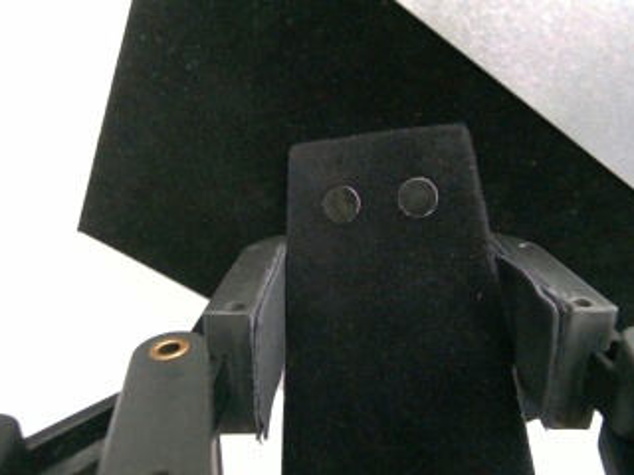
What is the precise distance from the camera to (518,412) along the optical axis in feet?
0.240

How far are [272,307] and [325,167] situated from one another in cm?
3.4

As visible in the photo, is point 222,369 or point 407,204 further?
point 407,204

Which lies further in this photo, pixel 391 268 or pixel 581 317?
pixel 391 268

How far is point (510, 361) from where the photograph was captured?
7.6 cm

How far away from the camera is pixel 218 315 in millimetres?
69

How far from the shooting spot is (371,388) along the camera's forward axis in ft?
0.258

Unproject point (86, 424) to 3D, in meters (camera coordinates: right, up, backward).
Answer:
(-0.033, -0.027, -0.064)

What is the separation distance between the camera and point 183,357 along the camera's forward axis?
6.4 centimetres

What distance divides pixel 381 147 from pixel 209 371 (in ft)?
0.190

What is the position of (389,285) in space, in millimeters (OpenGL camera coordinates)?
(14, -10, -84)

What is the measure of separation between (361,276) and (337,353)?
0.051 feet

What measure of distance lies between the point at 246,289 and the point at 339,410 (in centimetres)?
2.8

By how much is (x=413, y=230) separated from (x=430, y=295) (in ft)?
0.045

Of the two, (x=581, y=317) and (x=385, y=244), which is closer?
(x=581, y=317)

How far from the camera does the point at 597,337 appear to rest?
64 millimetres

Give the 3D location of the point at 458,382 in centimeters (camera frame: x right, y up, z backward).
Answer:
(2.6, -2.6, -7.6)

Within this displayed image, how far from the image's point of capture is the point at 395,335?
8.1 cm

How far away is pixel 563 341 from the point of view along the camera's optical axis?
0.065m

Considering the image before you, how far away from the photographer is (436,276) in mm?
83
